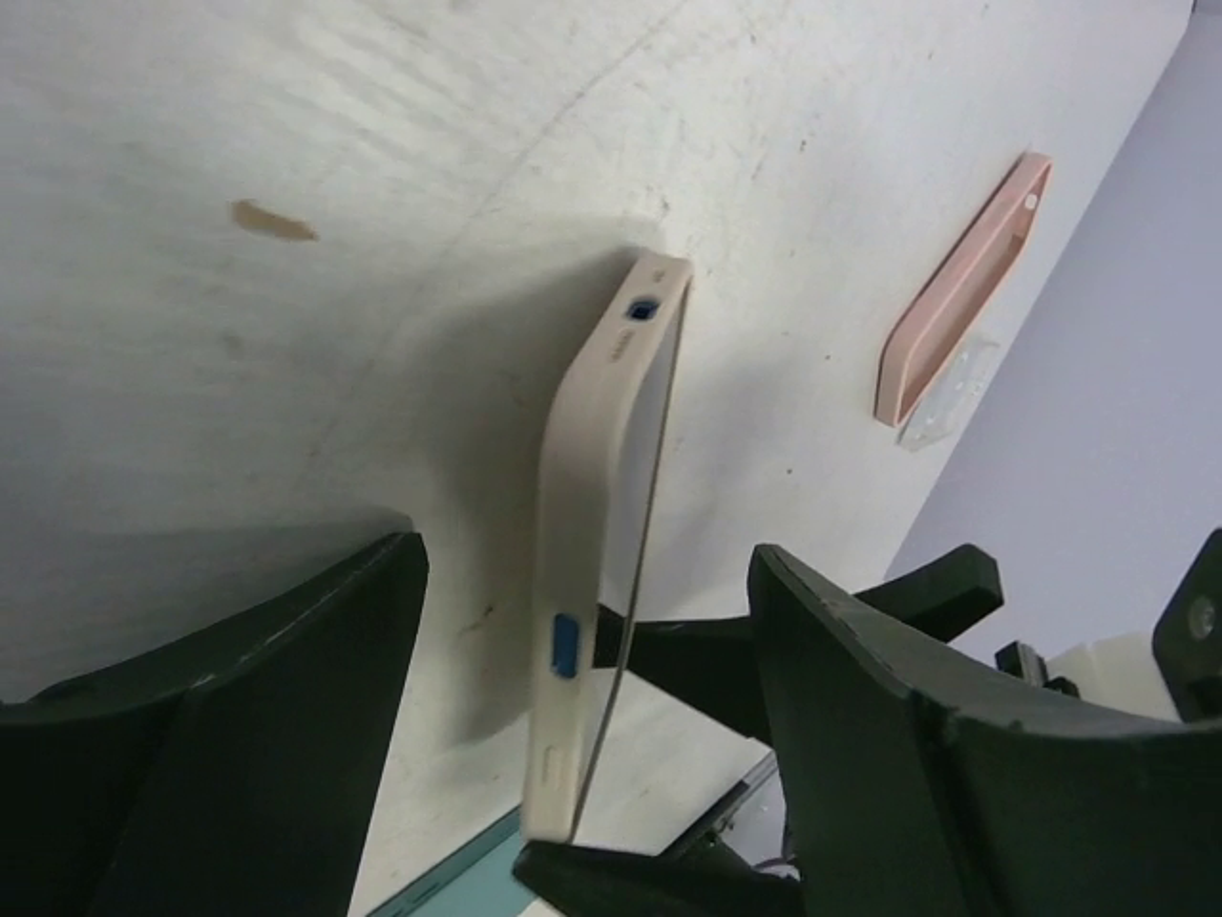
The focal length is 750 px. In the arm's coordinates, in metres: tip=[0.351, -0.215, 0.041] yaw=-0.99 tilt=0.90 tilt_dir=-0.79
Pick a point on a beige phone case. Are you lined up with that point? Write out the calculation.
Beige phone case: pixel (585, 478)
Where the gripper would land, going straight down: (485, 491)
Offset right in the picture: about -0.004 m
Offset up in the picture: about 0.028 m
Picture right, in the arm's axes = (cos(yaw), sin(yaw)) = (cos(-0.99), sin(-0.99)) = (0.549, -0.836)
Picture up, in the arm's axes = (-sin(yaw), cos(yaw)) = (0.836, 0.549)
Move = offset right * picture right + offset up * picture up = -0.004 * (0.549, -0.836) + 0.028 * (0.836, 0.549) = (0.021, 0.019) m
Target = tip + move = (0.351, -0.215) + (0.021, 0.019) = (0.372, -0.196) m
Distance to move = sqrt(0.021^2 + 0.019^2) = 0.028 m
Lined up (within 0.02 m)? 0.028 >= 0.02, so no
